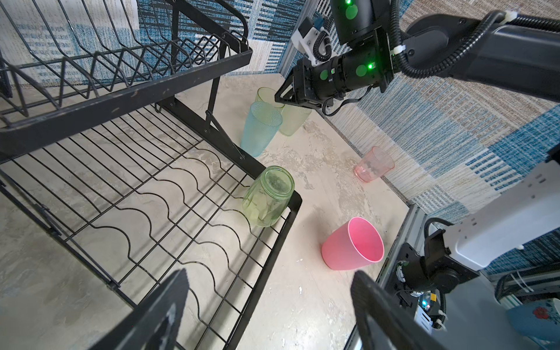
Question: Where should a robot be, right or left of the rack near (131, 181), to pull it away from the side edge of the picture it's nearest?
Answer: right

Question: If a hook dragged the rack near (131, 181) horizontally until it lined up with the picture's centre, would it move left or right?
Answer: right

